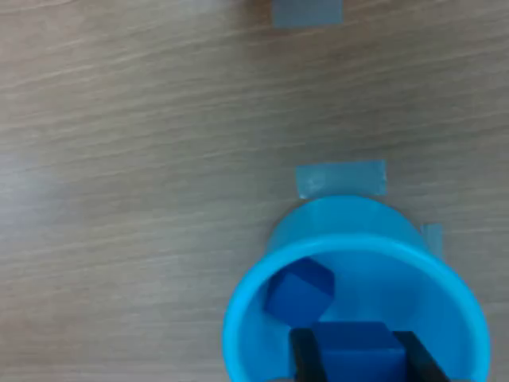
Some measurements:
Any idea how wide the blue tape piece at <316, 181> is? Around 1.5 centimeters across.
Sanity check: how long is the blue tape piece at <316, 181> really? 4.4 centimeters or so.
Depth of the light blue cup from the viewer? About 25.0 centimeters.
